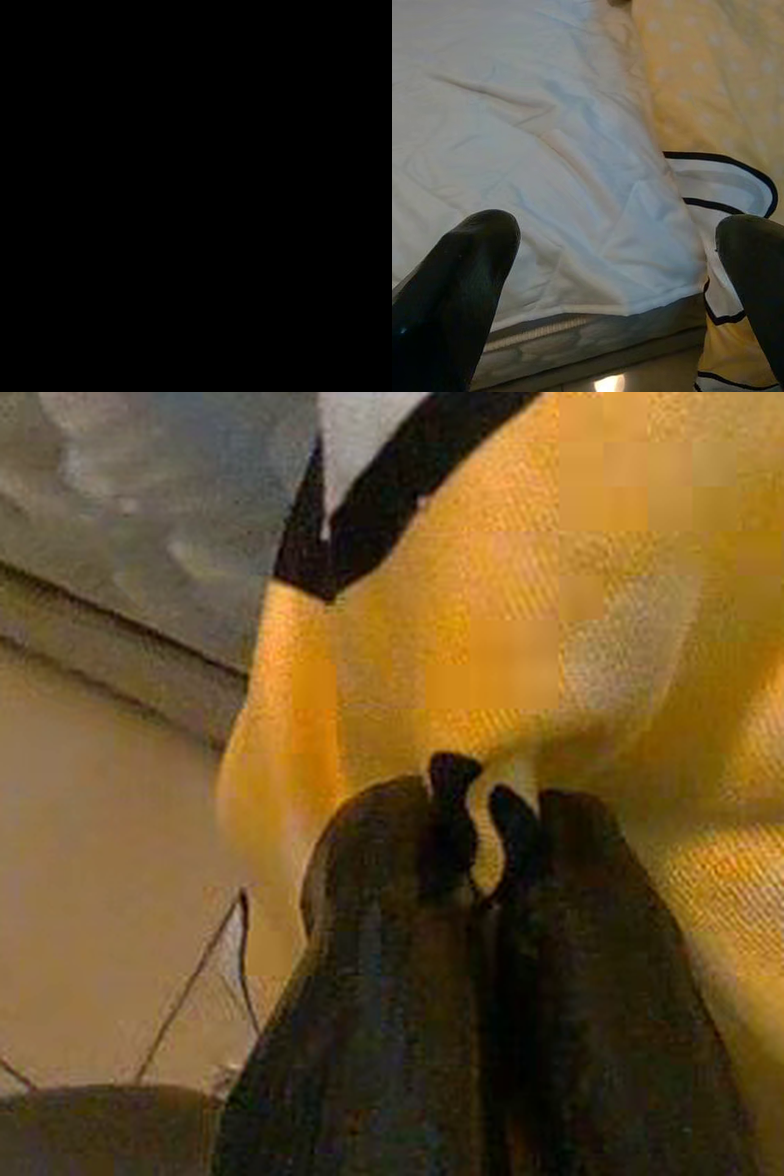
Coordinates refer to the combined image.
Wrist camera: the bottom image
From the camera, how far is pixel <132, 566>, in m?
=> approx. 0.393 m
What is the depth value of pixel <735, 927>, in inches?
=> approx. 3.7 in
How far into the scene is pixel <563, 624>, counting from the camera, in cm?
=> approx. 8.3 cm
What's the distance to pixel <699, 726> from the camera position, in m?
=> approx. 0.092 m
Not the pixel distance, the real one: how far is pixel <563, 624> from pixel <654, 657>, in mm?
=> approx. 8 mm
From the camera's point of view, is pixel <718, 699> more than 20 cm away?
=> no
